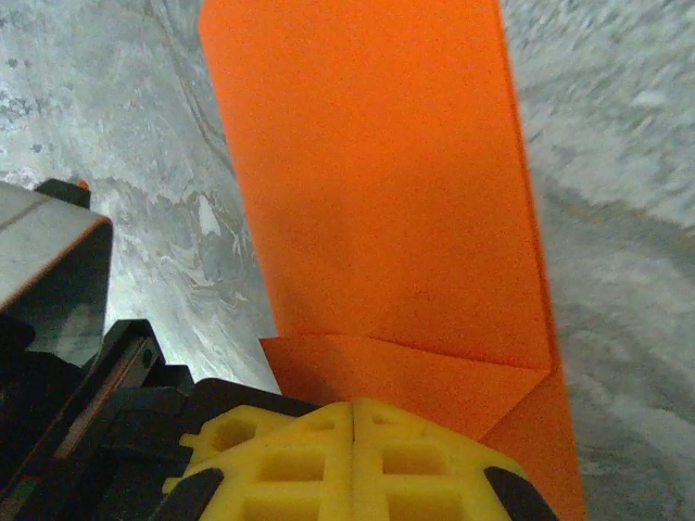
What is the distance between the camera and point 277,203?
5.1 inches

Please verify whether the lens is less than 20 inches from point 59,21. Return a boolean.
true

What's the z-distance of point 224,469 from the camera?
2.5 inches

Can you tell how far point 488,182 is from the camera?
2.9 inches

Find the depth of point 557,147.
2.5 inches

